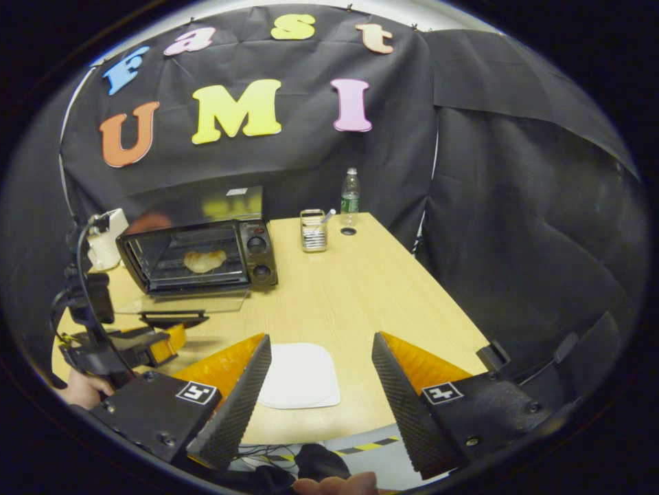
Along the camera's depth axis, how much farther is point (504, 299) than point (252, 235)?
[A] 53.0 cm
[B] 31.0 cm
B
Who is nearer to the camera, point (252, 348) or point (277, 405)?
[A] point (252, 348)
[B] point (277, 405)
A
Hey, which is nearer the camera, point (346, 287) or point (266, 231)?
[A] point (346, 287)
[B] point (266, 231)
B
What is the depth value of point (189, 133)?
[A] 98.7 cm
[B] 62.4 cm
B
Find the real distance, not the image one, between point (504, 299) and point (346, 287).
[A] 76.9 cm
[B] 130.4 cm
A
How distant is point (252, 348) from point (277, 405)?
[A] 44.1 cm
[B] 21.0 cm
B
